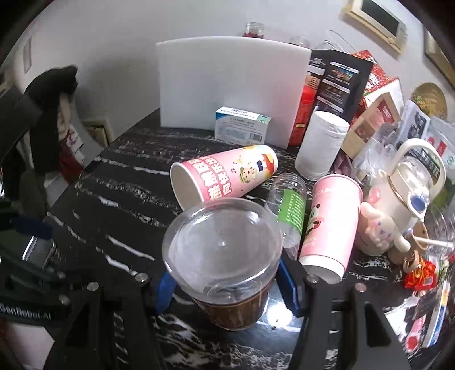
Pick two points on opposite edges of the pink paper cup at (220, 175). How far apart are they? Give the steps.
Real size ≈ 17.7 cm
Opposite edges: (172, 187), (278, 162)
Size in the image = √((278 − 172)² + (187 − 162)²) = 109 px
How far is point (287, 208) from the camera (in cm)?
20.3
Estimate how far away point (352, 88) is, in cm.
24.0
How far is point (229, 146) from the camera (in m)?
0.39
